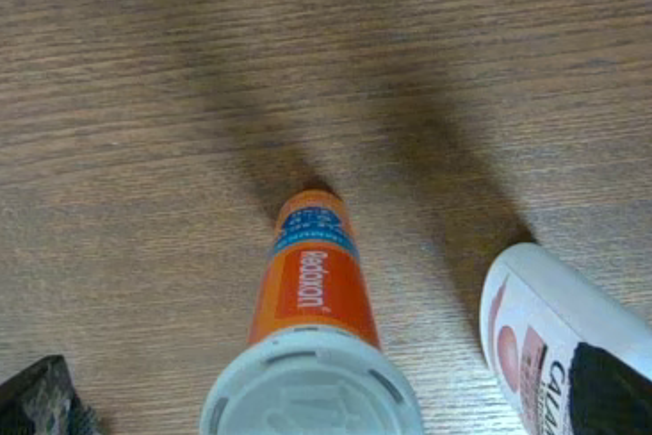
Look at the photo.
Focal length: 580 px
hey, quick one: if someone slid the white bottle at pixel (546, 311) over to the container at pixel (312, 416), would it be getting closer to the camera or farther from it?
Closer
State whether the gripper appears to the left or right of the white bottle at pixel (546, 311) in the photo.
Left
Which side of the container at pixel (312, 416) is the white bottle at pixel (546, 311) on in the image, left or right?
Right
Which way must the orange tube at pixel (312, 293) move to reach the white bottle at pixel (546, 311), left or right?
Right
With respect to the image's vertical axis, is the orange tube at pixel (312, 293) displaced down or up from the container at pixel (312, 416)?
Up
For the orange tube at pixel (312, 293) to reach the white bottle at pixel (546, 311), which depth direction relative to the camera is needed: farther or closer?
Farther
